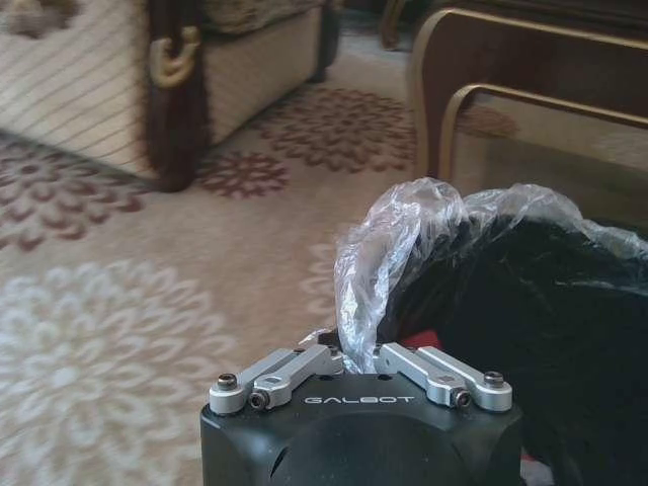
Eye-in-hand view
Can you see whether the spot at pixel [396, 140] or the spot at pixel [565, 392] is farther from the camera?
Checking the spot at pixel [396, 140] against the spot at pixel [565, 392], the farther from the camera turns out to be the spot at pixel [396, 140].
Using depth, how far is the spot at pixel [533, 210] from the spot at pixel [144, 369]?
The estimated distance from the spot at pixel [144, 369] to the spot at pixel [533, 210] is 52.8 cm.
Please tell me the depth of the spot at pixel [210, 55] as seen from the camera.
From the lens, the spot at pixel [210, 55] is about 82.4 cm away.
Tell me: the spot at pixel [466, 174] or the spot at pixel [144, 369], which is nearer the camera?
Of the spot at pixel [466, 174] and the spot at pixel [144, 369], the lower depth value goes to the spot at pixel [144, 369].
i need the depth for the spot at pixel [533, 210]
The distance from the camera to the spot at pixel [533, 210] is 24.4 cm.
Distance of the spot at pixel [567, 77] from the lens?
The camera sees the spot at pixel [567, 77] at a depth of 58.2 cm.
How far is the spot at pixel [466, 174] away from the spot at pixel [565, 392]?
Taking depth into account, the spot at pixel [466, 174] and the spot at pixel [565, 392] are 87.9 cm apart.
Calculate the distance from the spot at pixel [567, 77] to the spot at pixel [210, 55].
Going straight from the spot at pixel [567, 77] to the spot at pixel [210, 55] covers 66.0 cm.
